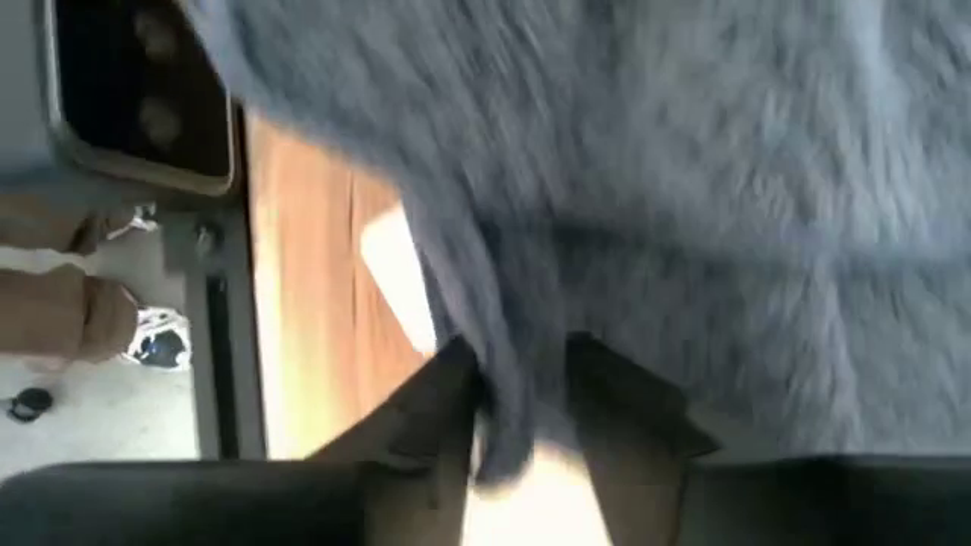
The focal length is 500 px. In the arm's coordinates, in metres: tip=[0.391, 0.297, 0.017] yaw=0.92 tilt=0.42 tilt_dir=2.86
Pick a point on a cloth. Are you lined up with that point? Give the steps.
Cloth: at (675, 166)
Going straight down, the gripper lands at: (535, 355)
Error right in the image ≈ 0.032 m
Error up in the image ≈ 0.045 m
Image right, in the arm's axes = (cos(yaw), sin(yaw)) = (cos(0.92), sin(0.92)) = (0.606, 0.796)
Image up, in the arm's axes = (-sin(yaw), cos(yaw)) = (-0.796, 0.606)
Move = error right · image right + error up · image up = 0.032 · (0.606, 0.796) + 0.045 · (-0.796, 0.606) = (-0.016, 0.053) m
Target = tip + move = (0.391, 0.297) + (-0.016, 0.053) = (0.375, 0.350) m
Length of the move = √((-0.016)² + 0.053²) = 0.055 m
Lined up (within 0.02 m)? 0.055 ≥ 0.02, so no
